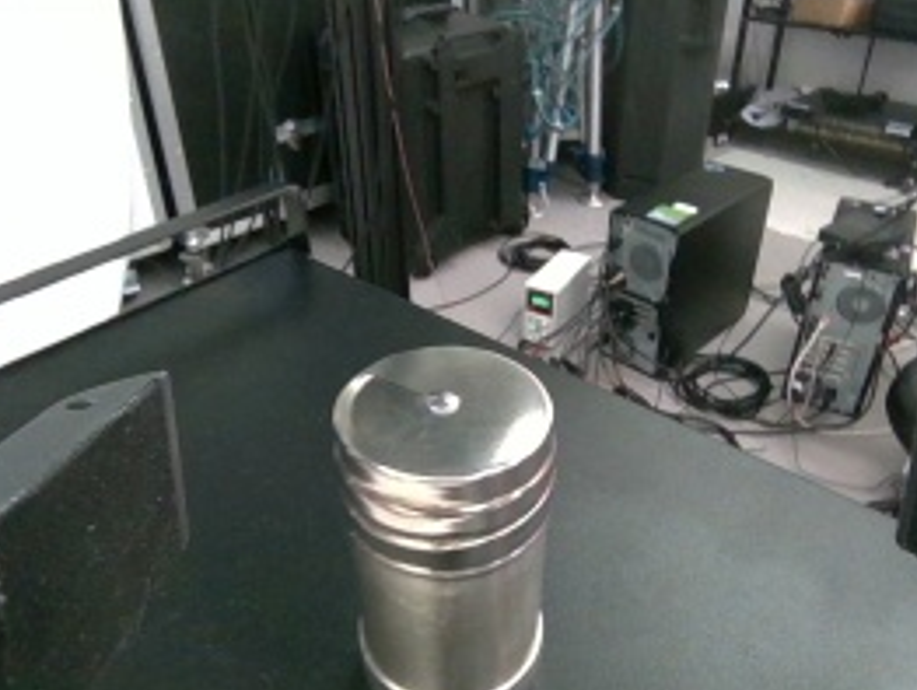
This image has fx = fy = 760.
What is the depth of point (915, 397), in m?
0.890
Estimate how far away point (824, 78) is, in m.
2.831
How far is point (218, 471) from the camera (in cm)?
24.0
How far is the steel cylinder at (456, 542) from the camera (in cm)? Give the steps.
Physical span: about 3.6 cm
Edges: (351, 542), (544, 542)
Span in the image = 544 - 351 = 193 px
Depth = focal length * physical span / span in the image = 760 * 3.6 / 193 = 14.2 cm
